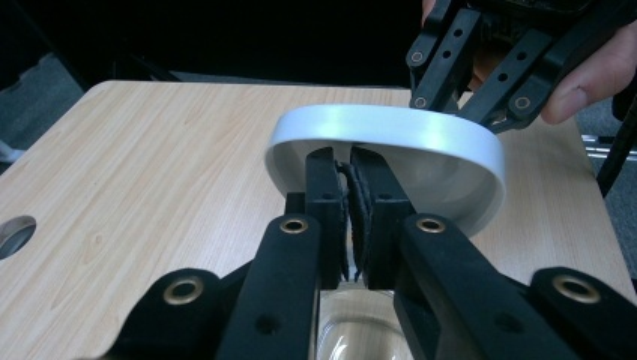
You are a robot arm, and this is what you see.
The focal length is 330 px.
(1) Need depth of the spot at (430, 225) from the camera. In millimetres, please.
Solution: 76 mm.
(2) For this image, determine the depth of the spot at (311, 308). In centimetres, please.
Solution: 5.4 cm.
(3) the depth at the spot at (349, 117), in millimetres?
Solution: 101 mm.
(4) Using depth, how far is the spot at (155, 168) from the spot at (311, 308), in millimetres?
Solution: 335 mm.
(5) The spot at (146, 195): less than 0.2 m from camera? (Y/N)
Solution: N.
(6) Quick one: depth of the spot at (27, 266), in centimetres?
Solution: 28.6 cm.
